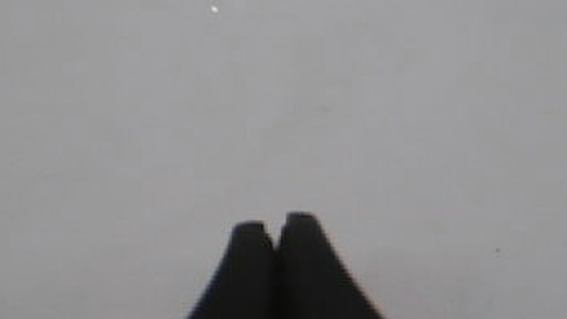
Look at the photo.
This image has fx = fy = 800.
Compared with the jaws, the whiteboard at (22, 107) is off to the left.
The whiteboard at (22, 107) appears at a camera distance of 30.9 cm.
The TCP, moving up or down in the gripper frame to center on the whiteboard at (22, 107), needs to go 5.5 cm down.
